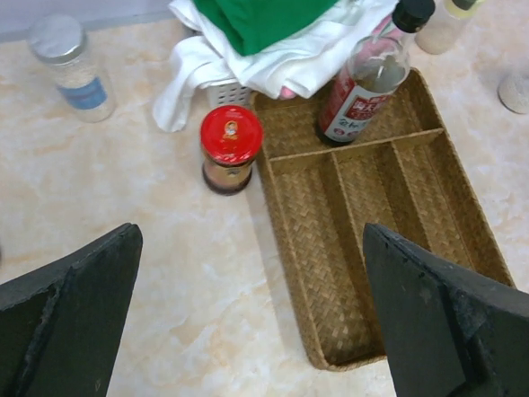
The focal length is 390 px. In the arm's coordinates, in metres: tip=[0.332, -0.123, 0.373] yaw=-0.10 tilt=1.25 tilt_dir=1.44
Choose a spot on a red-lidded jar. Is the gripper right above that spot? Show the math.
Red-lidded jar: pixel (232, 127)
Where the gripper would land: (224, 303)
Gap right in the image ~ -0.001 m
Gap up in the image ~ 0.166 m
Image right, in the arm's axes = (cos(yaw), sin(yaw)) = (cos(-0.10), sin(-0.10)) = (0.995, -0.100)
Image up, in the arm's axes = (-sin(yaw), cos(yaw)) = (0.100, 0.995)
Move = gap right * image right + gap up * image up = -0.001 * (0.995, -0.100) + 0.166 * (0.100, 0.995) = (0.016, 0.165) m
New position = tip + move = (0.332, -0.123) + (0.016, 0.165) = (0.348, 0.042) m
Distance to move = sqrt(0.016**2 + 0.165**2) = 0.166 m
Lined up (within 0.02 m)? 0.166 >= 0.02, so no
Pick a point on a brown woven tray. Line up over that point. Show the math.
Brown woven tray: pixel (388, 180)
Where the gripper would land: (224, 303)
Gap right in the image ~ 0.221 m
Gap up in the image ~ 0.162 m
Image right, in the arm's axes = (cos(yaw), sin(yaw)) = (cos(-0.10), sin(-0.10)) = (0.995, -0.100)
Image up, in the arm's axes = (-sin(yaw), cos(yaw)) = (0.100, 0.995)
Move = gap right * image right + gap up * image up = 0.221 * (0.995, -0.100) + 0.162 * (0.100, 0.995) = (0.236, 0.139) m
New position = tip + move = (0.332, -0.123) + (0.236, 0.139) = (0.568, 0.016) m
Distance to move = sqrt(0.236**2 + 0.139**2) = 0.274 m
Lined up before the move (within 0.02 m)? 0.274 >= 0.02, so no
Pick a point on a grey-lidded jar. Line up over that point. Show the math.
Grey-lidded jar: pixel (57, 38)
Where the gripper would land: (224, 303)
Gap right in the image ~ -0.188 m
Gap up in the image ~ 0.254 m
Image right, in the arm's axes = (cos(yaw), sin(yaw)) = (cos(-0.10), sin(-0.10)) = (0.995, -0.100)
Image up, in the arm's axes = (-sin(yaw), cos(yaw)) = (0.100, 0.995)
Move = gap right * image right + gap up * image up = -0.188 * (0.995, -0.100) + 0.254 * (0.100, 0.995) = (-0.162, 0.272) m
New position = tip + move = (0.332, -0.123) + (-0.162, 0.272) = (0.170, 0.149) m
Distance to move = sqrt((-0.162)**2 + 0.272**2) = 0.317 m
Lined up before the move (within 0.02 m)? 0.317 >= 0.02, so no
